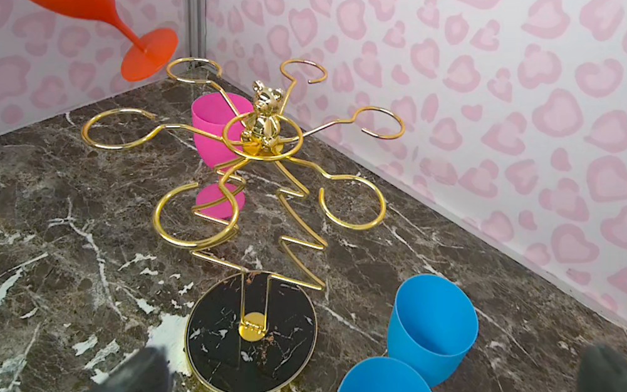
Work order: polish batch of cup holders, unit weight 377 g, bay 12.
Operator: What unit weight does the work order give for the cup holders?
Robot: 377 g
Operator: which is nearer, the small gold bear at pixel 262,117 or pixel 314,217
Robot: The small gold bear at pixel 262,117.
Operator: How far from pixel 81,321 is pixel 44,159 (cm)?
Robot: About 30.3 centimeters.
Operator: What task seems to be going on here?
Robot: The robot or gripper seems to be placing cups on a rack or tidying them.
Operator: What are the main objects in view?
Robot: A gold rack with a bear figure, blue cups, pink and orange drinkware
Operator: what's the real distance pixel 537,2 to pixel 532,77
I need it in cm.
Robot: About 10.5 centimeters.
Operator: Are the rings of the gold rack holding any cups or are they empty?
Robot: The rings of the gold rack are empty.
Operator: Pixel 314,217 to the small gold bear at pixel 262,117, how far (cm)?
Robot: About 38.2 centimeters.
